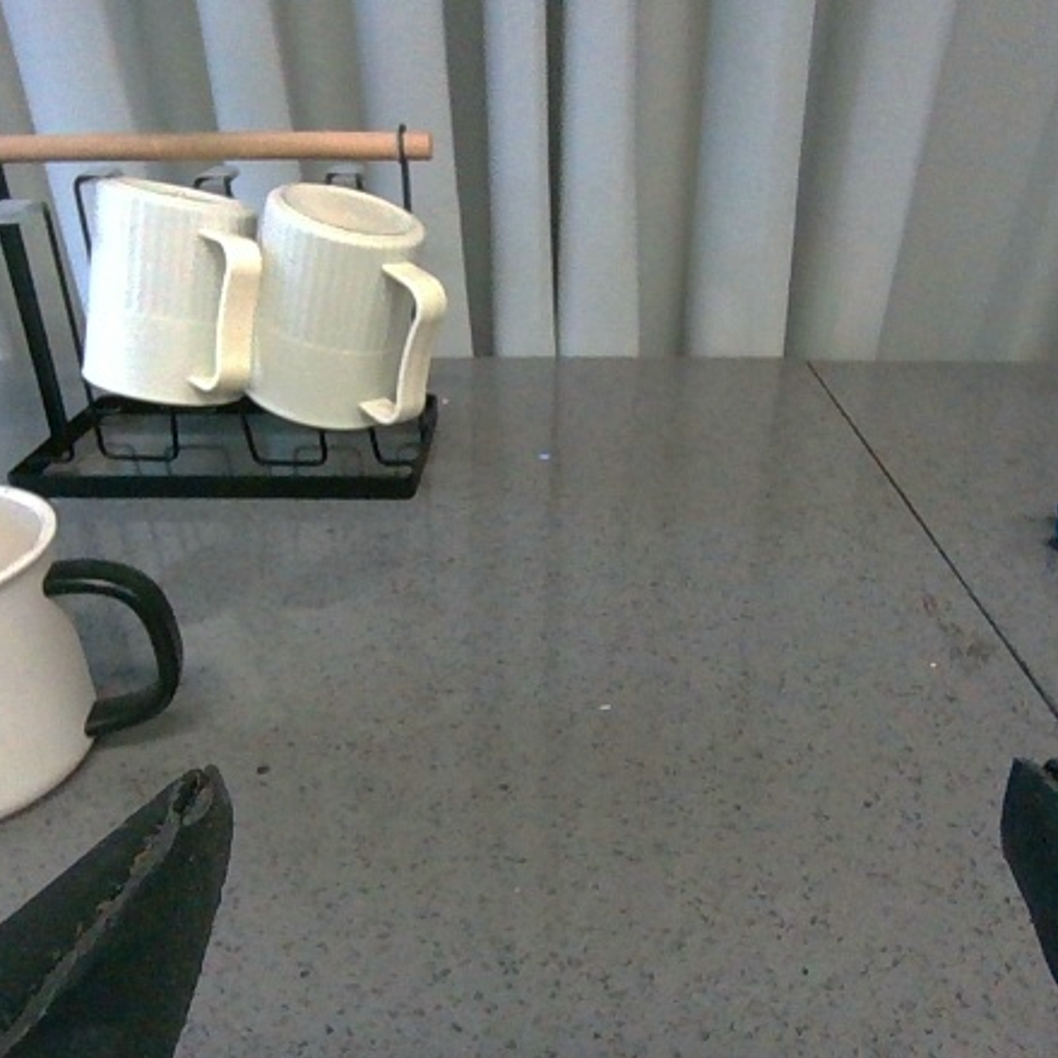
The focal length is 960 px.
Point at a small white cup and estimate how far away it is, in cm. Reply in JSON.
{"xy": [176, 253], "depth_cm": 44.5}
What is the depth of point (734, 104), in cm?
64.9
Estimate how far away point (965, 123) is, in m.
0.66
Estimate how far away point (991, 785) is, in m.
0.32
